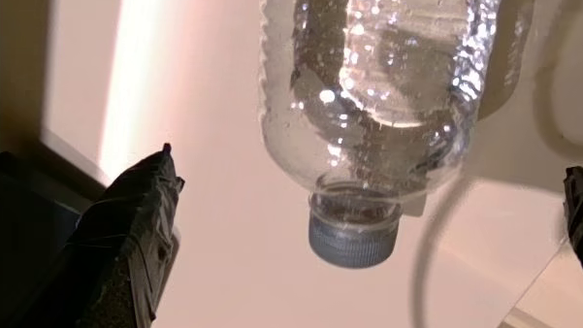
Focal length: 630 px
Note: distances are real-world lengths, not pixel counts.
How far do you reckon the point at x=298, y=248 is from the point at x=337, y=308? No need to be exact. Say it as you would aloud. Four centimetres.
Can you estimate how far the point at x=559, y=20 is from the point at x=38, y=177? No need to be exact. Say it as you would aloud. Twenty-five centimetres.
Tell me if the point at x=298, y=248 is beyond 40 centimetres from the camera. Nope.
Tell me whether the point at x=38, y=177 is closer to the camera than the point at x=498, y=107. Nope.
